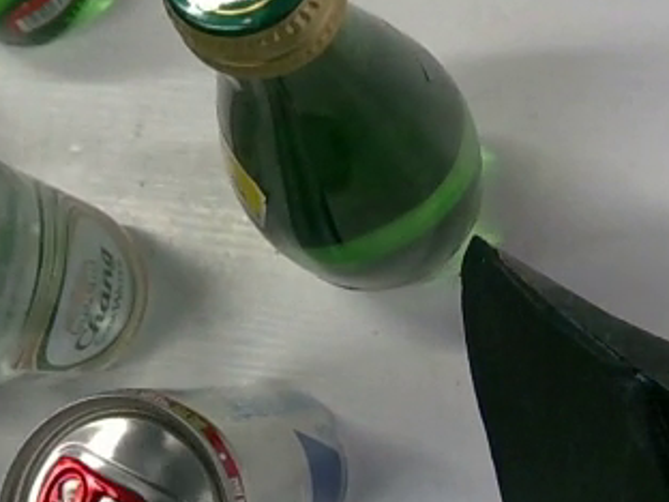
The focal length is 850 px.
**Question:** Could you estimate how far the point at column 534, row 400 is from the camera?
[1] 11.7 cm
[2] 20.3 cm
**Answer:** 1

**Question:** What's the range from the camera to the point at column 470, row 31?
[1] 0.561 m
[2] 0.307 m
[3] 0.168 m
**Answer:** 2

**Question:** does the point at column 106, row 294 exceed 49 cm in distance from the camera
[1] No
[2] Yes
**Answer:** 1

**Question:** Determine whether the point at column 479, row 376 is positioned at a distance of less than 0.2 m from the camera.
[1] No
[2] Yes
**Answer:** 2

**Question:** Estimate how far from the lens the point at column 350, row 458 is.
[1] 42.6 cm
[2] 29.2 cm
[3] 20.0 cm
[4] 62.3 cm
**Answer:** 2

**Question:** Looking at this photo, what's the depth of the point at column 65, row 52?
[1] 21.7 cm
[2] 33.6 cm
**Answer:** 2

